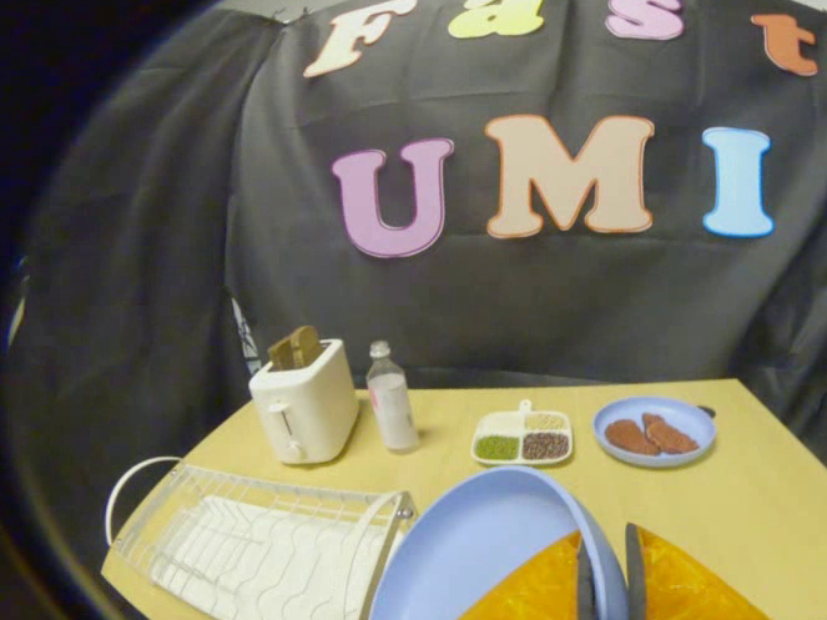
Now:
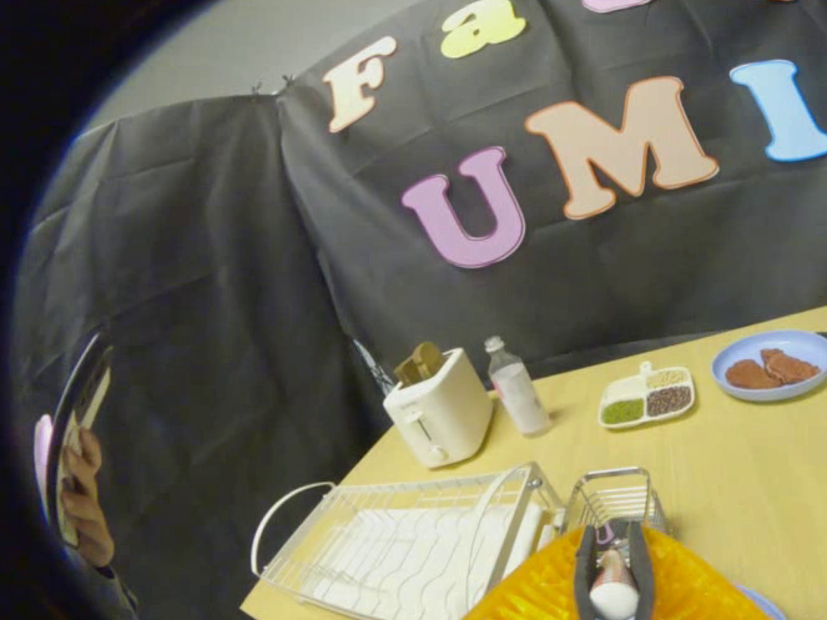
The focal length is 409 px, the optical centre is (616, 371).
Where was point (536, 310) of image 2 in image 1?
[423, 316]
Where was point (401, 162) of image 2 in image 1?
[349, 127]
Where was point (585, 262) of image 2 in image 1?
[488, 281]
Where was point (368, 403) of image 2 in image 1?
[229, 372]
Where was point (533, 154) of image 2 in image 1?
[480, 157]
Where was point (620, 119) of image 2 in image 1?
[579, 148]
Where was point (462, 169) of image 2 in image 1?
[404, 151]
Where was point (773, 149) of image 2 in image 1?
[711, 218]
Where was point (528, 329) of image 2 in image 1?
[408, 333]
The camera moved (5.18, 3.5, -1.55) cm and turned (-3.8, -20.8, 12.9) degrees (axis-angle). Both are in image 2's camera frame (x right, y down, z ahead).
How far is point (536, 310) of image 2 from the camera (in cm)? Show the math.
Same point in image 1: (423, 316)
Lens distortion: too large to triangulate
Depth by eye ≈ 94.9 cm
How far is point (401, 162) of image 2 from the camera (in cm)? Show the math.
Same point in image 1: (349, 127)
Lens distortion: too large to triangulate
Depth by eye ≈ 79.2 cm
